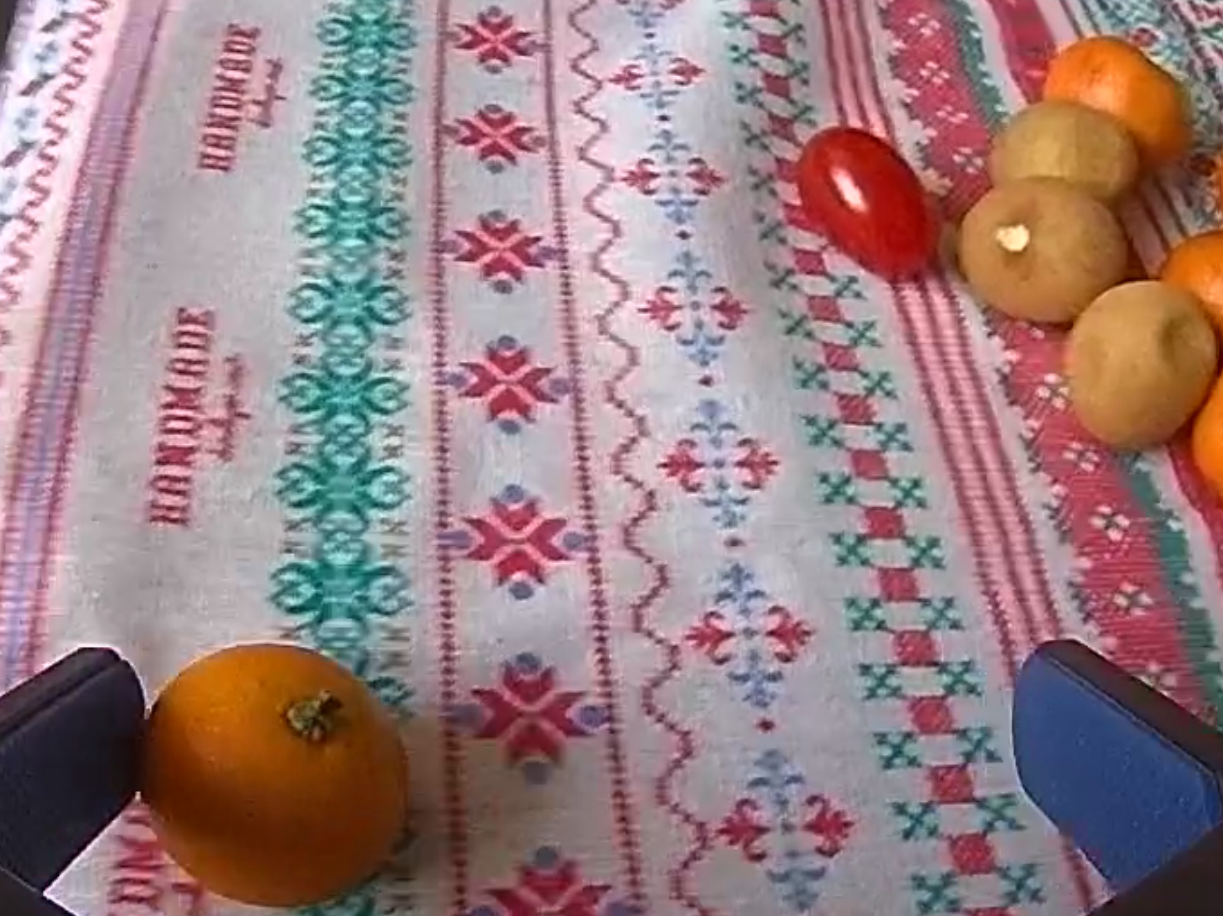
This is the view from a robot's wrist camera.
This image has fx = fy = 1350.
Q1. Were the two exactly the same model, which would appear bigger in this gripper's view, the lone orange at <275, 772> or the cherry tomato at <866, 201>?
A) the cherry tomato B) the lone orange
A1. B

Q2. If fog creeps into the image from the bottom edge, which of the lone orange at <275, 772> or the cherry tomato at <866, 201> is swallowed first?
A) the cherry tomato B) the lone orange
A2. B

Q3. Were this image turned on its side clockwise, would the cherry tomato at <866, 201> be shown below or above the lone orange at <275, 772>?
A) above B) below
A3. B

Q4. Shifting my gaze from the lone orange at <275, 772> to the cherry tomato at <866, 201> in this shot, do my eyes move left or right?
A) left B) right
A4. B

